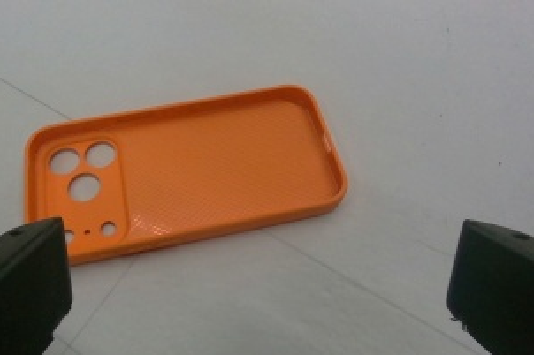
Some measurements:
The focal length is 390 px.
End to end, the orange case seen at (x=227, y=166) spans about 0.16 metres.
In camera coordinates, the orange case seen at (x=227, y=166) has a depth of 0.20 metres.
